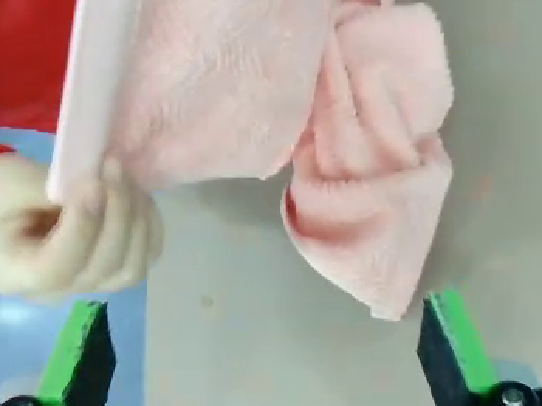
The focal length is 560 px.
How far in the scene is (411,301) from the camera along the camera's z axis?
546 millimetres

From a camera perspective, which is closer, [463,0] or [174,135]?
[174,135]

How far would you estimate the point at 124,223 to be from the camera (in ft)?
1.01

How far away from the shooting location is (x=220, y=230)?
2.276ft

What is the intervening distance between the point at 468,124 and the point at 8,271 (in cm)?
43.8

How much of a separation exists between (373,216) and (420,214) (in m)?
0.05

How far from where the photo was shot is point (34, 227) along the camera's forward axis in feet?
0.98

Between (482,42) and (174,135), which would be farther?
(482,42)

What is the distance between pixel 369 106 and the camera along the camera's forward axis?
485 millimetres

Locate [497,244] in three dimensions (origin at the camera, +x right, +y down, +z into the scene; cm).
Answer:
(22.3, 4.3, 52.5)

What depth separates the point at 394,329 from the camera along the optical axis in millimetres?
583

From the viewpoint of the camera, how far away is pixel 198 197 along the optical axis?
2.334 ft

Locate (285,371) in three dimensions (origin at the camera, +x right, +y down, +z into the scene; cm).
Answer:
(1.7, 20.1, 65.2)

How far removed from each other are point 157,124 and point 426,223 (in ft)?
0.95

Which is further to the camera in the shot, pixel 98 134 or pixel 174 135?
pixel 174 135

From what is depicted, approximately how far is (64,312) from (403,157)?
203.6cm

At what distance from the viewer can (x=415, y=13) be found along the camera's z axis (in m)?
0.50

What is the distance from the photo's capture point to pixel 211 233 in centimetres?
70.2

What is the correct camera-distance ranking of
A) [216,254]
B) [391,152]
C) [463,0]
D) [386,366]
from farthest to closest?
[216,254]
[386,366]
[463,0]
[391,152]

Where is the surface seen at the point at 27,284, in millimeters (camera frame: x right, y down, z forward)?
(-135, 47, 291)

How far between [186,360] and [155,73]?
508mm

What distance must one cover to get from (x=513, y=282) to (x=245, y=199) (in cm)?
32.3

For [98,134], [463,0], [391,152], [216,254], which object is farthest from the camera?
[216,254]
